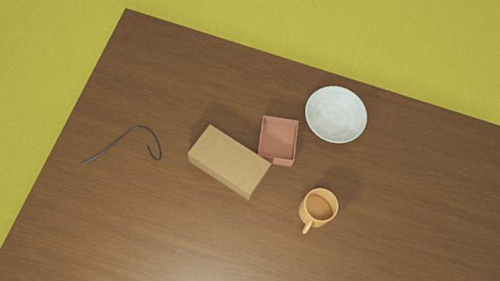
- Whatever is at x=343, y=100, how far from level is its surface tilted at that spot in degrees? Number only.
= 43
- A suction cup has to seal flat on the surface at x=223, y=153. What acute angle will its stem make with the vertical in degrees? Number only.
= 0
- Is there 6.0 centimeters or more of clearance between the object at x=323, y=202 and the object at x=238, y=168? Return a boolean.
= True
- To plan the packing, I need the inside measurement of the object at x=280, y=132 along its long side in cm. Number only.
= 12.2
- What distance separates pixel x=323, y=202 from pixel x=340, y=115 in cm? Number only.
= 28.2
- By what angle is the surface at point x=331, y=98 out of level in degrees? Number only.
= 40
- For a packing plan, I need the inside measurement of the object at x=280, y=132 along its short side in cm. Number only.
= 9.9
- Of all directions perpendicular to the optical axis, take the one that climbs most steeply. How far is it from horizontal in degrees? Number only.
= 22
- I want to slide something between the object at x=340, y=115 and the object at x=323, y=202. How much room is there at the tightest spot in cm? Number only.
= 15.4
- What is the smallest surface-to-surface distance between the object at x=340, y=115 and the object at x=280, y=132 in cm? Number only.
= 2.6
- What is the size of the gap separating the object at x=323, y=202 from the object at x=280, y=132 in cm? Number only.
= 10.1
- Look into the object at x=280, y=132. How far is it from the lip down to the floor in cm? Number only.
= 4.7
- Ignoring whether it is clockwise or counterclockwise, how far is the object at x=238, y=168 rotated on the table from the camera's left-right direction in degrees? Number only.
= 33
